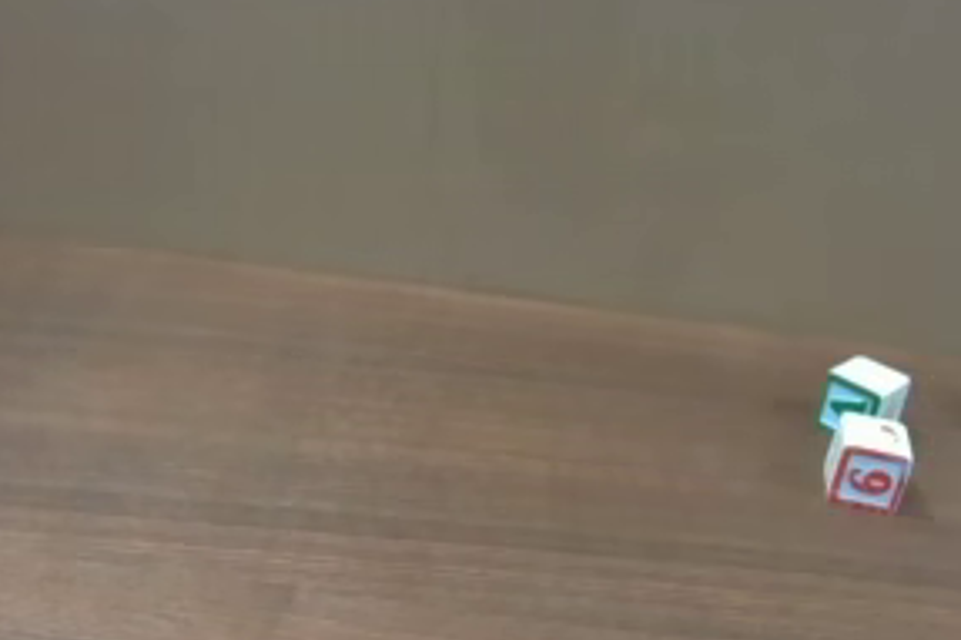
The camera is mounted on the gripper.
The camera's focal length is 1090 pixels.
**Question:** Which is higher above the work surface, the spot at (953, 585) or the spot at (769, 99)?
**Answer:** spot at (769, 99)

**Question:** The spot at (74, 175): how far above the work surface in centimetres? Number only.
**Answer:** 3.8

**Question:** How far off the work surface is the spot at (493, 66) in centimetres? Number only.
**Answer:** 12.5

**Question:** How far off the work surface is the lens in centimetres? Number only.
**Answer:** 24.7

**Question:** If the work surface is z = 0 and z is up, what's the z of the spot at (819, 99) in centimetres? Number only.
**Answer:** 12.9

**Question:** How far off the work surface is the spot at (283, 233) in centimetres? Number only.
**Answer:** 1.9

